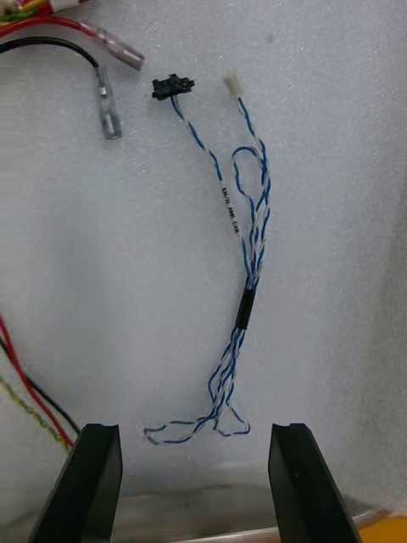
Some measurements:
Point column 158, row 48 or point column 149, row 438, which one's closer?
Point column 158, row 48

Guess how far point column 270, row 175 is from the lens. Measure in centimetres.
Approximately 13.8 cm

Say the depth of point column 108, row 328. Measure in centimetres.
Approximately 14.6 cm

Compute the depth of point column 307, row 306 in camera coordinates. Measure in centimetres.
Approximately 15.9 cm

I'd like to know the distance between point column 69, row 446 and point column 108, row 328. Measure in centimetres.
Approximately 6.5 cm

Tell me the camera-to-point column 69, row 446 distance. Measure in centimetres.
Approximately 16.0 cm

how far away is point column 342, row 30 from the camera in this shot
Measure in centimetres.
Approximately 12.6 cm

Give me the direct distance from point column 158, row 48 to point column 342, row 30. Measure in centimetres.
Approximately 7.0 cm

